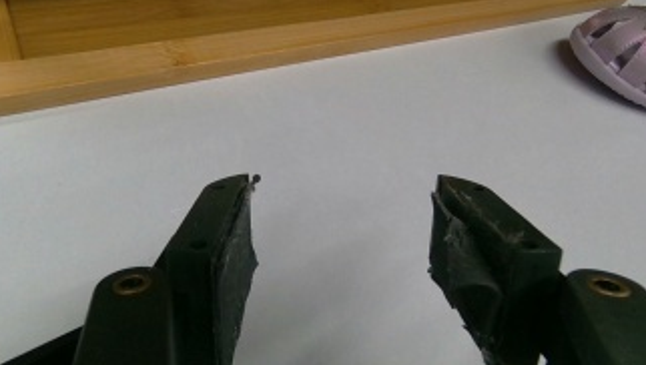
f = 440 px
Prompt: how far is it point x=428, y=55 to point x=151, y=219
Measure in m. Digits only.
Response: 0.188

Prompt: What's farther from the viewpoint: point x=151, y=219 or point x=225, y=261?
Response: point x=151, y=219

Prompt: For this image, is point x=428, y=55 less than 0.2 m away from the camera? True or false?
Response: False.

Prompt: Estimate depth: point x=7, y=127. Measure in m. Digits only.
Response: 0.164

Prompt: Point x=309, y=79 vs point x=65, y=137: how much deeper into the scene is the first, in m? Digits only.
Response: 0.057

